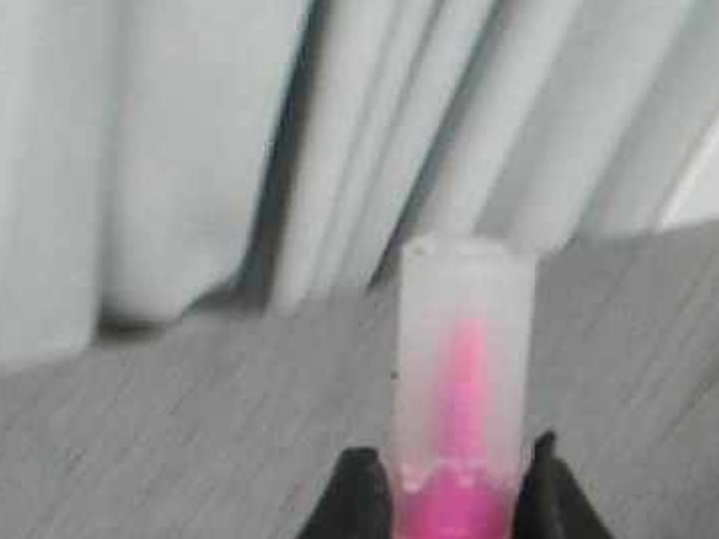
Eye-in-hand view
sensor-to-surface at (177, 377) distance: 0.48m
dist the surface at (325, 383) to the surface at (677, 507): 0.20m
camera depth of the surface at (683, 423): 0.59m
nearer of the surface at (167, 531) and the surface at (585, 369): the surface at (167, 531)
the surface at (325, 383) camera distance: 0.51m
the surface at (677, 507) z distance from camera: 0.52m
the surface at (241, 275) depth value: 0.58m
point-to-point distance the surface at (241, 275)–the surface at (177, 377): 0.11m
